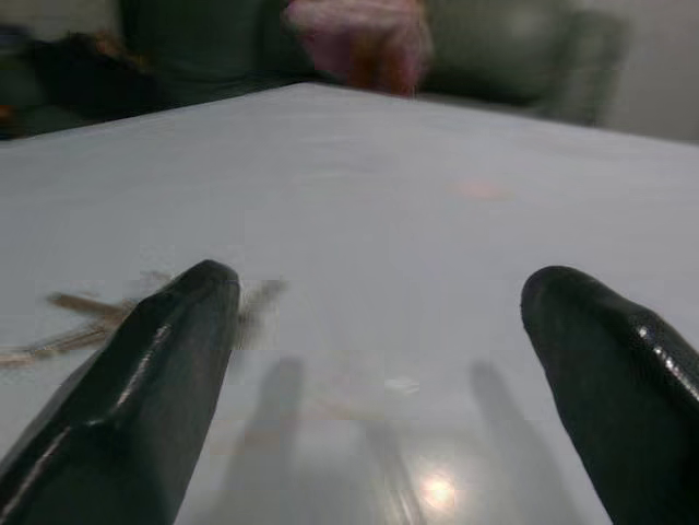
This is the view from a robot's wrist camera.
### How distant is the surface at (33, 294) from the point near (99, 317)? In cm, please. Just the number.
3.8

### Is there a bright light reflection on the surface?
Yes, near the bottom.

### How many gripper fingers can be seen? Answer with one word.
Two

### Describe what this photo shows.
A glossy white or pale grey surface fills most of the view, with a dark gripper finger reaching in from each side. A blurry brownish object lies near the left finger. Behind the surface are dark green furniture, a blurry pink shape and a pale wall.

